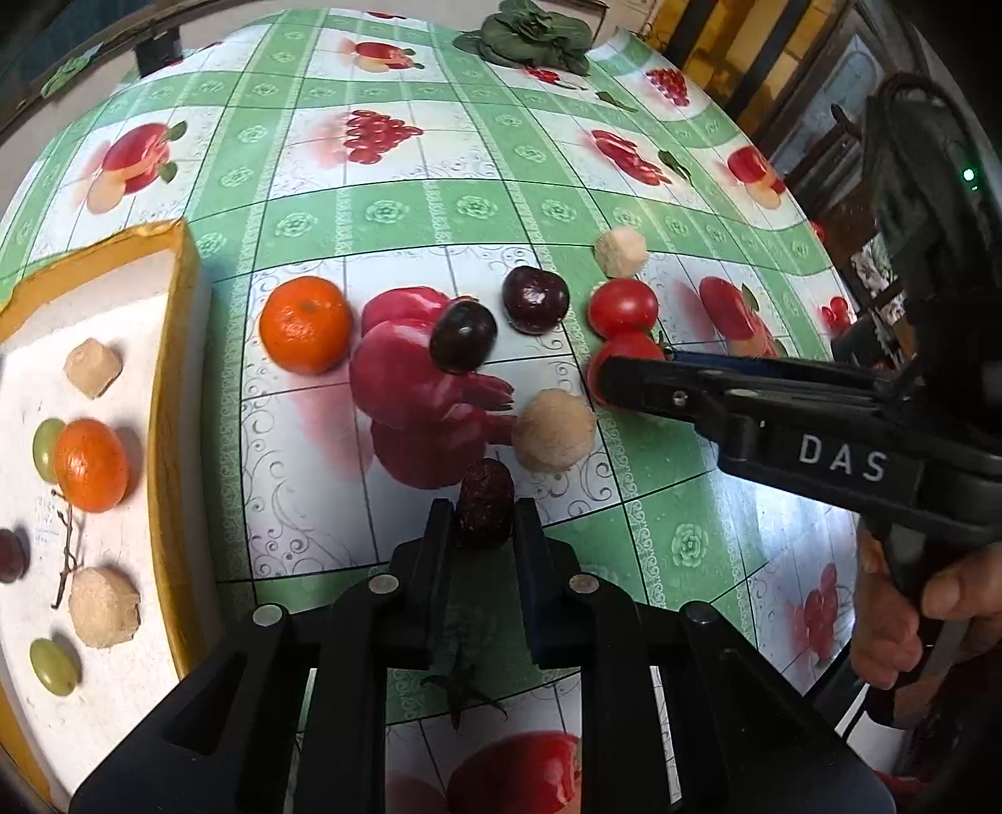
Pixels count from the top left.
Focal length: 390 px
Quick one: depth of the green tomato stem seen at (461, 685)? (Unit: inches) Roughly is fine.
around 4 inches
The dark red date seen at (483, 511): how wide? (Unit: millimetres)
around 18 millimetres
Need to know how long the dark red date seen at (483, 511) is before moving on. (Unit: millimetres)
around 30 millimetres
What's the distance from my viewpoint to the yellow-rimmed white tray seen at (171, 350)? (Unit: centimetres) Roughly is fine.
around 9 centimetres
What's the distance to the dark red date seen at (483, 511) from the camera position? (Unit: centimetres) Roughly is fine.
around 11 centimetres
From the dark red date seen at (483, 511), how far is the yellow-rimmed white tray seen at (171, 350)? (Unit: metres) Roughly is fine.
around 0.11 metres
